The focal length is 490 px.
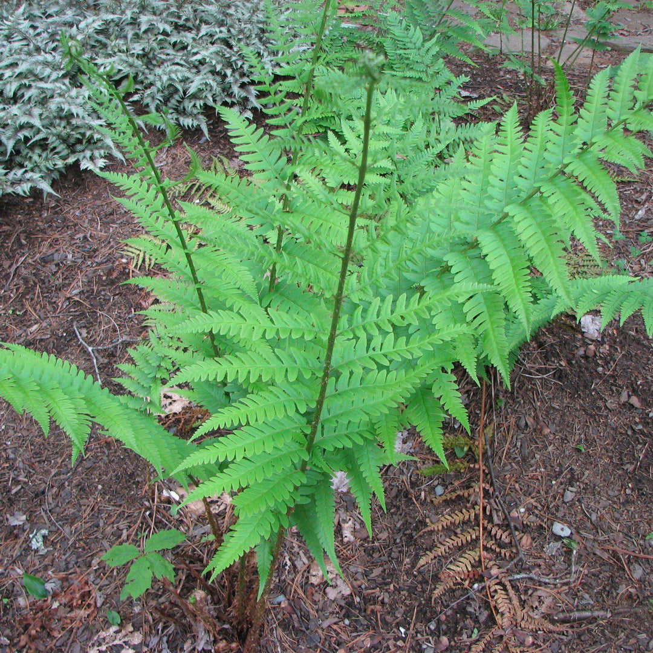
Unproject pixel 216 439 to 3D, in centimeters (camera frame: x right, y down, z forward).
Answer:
(-48, 50, 214)

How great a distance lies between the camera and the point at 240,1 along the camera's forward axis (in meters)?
4.67

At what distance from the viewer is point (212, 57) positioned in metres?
4.43

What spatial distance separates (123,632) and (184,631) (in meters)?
0.30

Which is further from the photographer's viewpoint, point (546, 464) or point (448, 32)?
point (448, 32)

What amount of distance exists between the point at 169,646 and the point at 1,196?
146 inches

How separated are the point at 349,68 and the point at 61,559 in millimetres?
2812

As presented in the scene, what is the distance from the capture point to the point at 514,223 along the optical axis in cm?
176

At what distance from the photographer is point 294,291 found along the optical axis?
2.13 m

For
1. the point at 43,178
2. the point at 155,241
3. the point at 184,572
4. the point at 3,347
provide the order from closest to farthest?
the point at 155,241, the point at 184,572, the point at 3,347, the point at 43,178

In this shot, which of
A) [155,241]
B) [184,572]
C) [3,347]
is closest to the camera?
[155,241]

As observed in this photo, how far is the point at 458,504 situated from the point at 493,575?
0.39 m

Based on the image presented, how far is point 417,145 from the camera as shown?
3.08 m

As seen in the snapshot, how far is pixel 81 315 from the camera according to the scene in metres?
3.63

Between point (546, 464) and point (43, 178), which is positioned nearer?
point (546, 464)

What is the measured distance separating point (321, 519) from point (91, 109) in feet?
13.6

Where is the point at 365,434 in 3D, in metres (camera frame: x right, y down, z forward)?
(0.14, 0.37, 1.69)

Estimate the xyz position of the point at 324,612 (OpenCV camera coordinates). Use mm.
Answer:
(-11, 1474, 2516)

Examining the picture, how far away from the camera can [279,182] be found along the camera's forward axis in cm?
198

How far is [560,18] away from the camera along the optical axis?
588 cm

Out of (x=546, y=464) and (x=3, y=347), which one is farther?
(x=3, y=347)

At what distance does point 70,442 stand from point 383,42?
152 inches

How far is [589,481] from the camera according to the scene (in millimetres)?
2742
